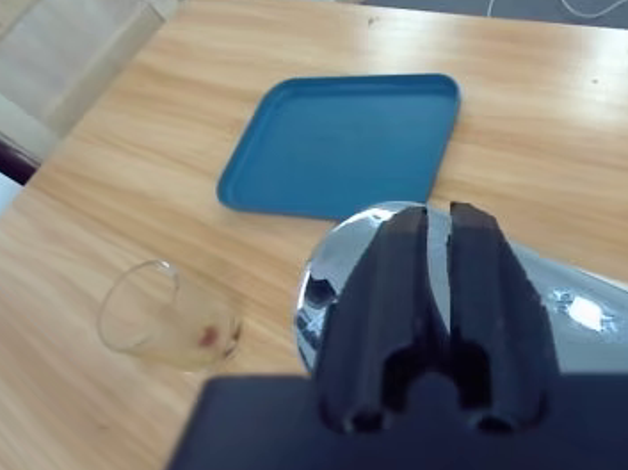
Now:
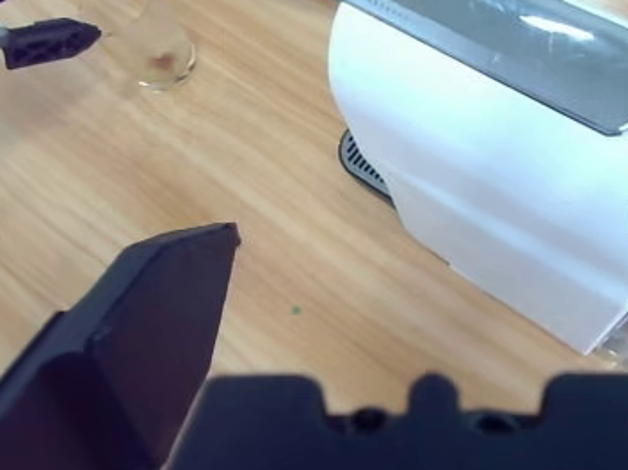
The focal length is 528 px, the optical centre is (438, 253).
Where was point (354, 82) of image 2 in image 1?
out of view
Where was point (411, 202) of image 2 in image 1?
out of view
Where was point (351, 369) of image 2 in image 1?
out of view
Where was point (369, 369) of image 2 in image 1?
out of view
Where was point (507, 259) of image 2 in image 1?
out of view
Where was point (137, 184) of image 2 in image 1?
out of view
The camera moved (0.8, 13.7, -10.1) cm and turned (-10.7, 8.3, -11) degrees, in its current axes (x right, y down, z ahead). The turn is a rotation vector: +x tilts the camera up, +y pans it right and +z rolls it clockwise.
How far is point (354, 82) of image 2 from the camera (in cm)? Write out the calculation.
Same point in image 1: out of view, so can't triangulate
Depth ≈ 26.3 cm
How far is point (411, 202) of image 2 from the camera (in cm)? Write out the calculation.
Same point in image 1: out of view, so can't triangulate
Depth ≈ 35.3 cm
